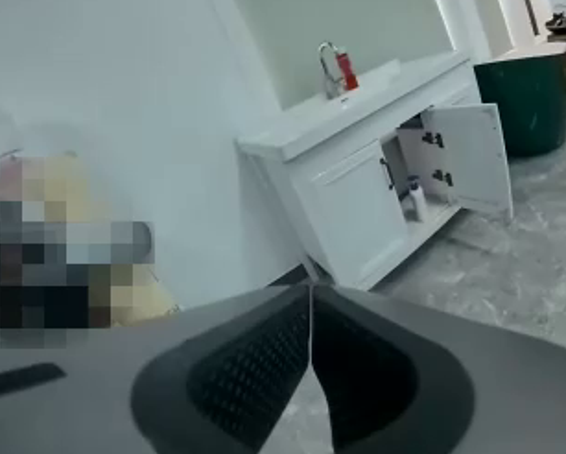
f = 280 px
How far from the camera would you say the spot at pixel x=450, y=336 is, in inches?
~2.8 in

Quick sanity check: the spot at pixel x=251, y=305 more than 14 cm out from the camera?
no

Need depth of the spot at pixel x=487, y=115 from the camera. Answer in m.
~0.719 m

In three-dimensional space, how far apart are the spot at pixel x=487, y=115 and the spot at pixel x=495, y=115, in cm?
~2.8 cm

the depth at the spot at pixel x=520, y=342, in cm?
~6.1 cm

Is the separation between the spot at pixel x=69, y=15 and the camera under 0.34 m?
no

